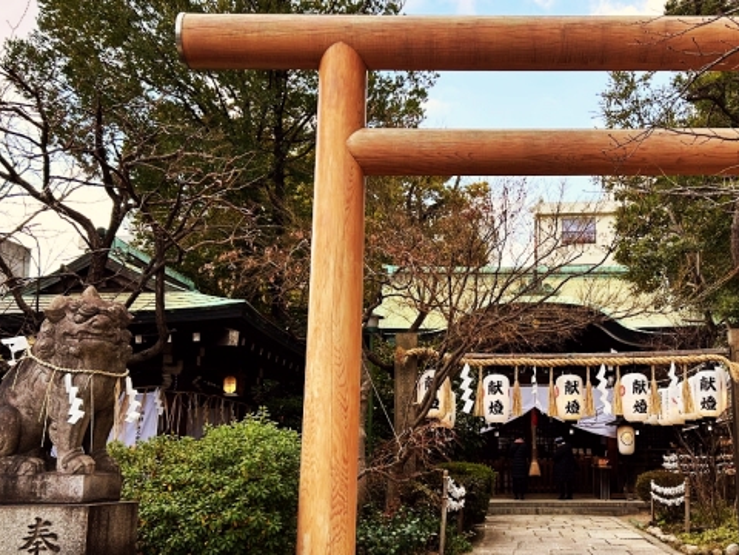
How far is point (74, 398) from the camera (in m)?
4.672
